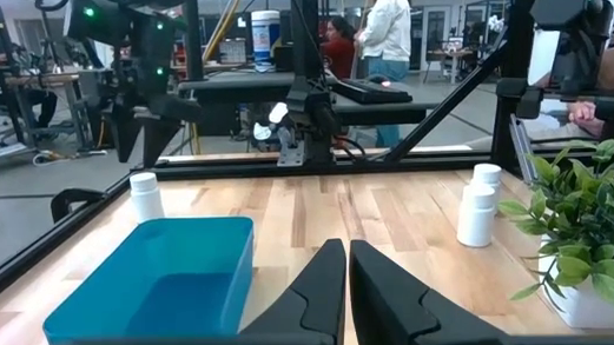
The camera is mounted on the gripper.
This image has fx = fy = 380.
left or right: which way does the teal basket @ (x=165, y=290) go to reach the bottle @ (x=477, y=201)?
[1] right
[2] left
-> 1
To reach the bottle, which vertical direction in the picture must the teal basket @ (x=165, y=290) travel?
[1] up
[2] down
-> 1
